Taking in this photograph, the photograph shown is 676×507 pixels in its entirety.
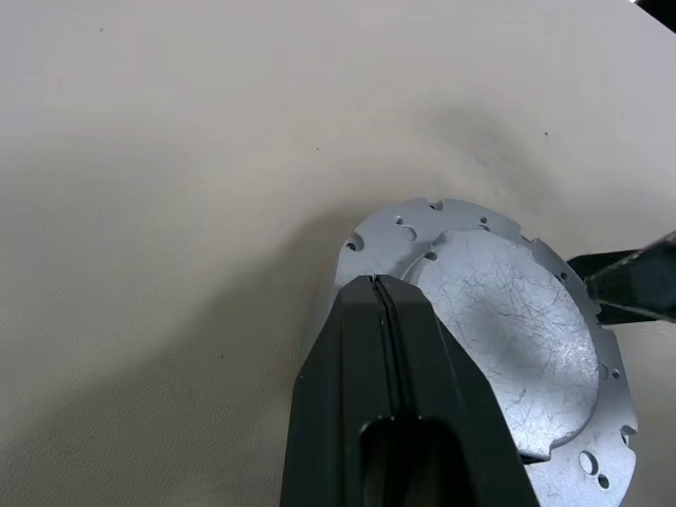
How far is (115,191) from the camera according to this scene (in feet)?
0.376

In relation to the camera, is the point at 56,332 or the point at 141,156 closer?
the point at 56,332

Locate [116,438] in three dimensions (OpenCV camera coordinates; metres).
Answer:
(-0.048, 0.040, 0.090)

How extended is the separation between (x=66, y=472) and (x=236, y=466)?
3.4cm

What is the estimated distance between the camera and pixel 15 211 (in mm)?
104

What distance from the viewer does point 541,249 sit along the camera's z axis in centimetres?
13.7

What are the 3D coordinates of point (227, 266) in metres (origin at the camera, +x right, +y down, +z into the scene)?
(-0.030, 0.003, 0.116)

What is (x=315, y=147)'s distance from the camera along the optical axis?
5.87 inches

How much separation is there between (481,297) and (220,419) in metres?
0.075

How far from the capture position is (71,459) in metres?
0.085

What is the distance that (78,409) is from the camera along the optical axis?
9.0cm

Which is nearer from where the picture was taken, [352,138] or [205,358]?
[205,358]

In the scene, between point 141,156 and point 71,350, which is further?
point 141,156

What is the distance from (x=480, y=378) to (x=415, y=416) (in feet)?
0.046

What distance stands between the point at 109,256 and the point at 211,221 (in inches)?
1.12

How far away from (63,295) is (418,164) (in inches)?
5.00

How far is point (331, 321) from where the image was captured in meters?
0.077

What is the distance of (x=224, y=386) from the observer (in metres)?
0.102

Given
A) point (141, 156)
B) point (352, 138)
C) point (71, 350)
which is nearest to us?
point (71, 350)

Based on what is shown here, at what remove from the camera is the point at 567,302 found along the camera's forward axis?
12.4cm

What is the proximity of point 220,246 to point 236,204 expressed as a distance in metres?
0.016

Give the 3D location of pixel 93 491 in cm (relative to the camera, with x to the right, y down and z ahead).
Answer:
(-5.0, 4.8, 8.4)

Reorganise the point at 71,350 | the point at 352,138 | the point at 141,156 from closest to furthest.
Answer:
the point at 71,350
the point at 141,156
the point at 352,138
